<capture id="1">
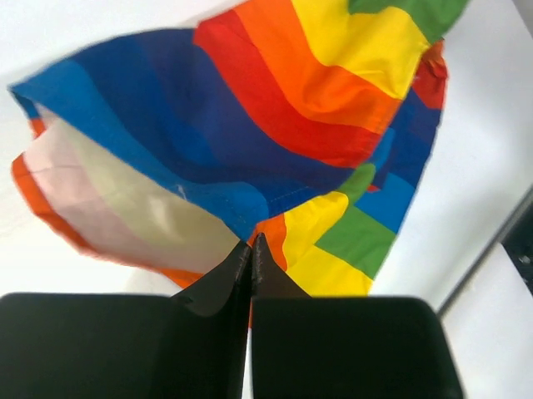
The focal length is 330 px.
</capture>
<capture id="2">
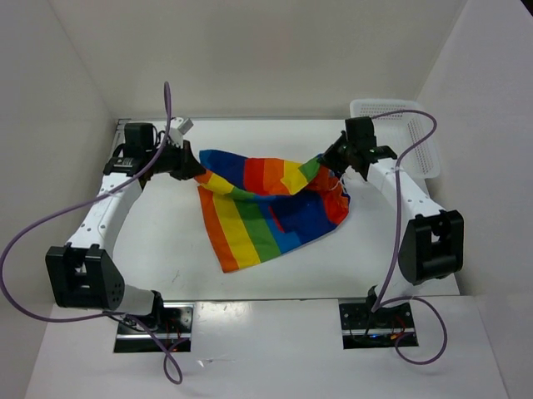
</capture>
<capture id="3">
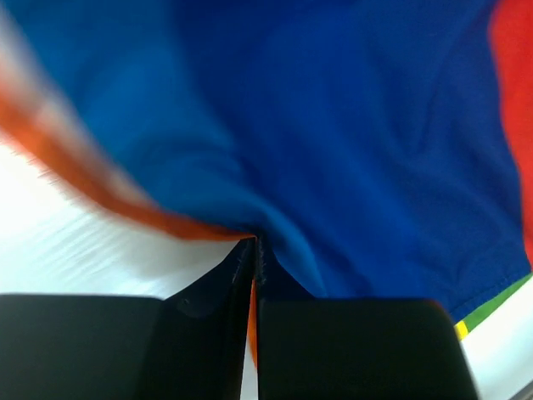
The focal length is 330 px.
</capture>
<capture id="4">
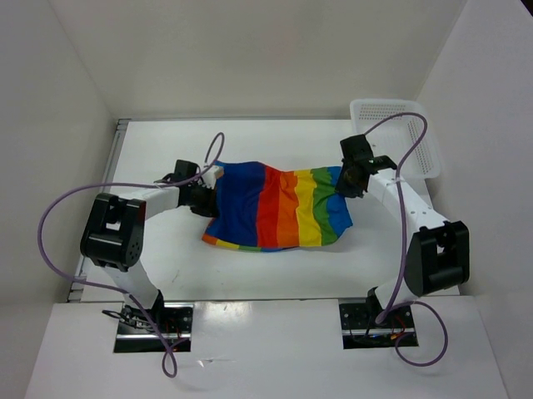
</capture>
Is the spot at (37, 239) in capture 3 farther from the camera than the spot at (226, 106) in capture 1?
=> No
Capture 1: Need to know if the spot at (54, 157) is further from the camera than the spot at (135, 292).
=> No
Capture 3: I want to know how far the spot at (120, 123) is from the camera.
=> Around 11.9 cm
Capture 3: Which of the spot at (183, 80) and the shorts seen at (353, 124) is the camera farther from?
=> The shorts seen at (353, 124)
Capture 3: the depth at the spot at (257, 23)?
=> Around 12.4 cm
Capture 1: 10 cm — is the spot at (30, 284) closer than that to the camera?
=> No
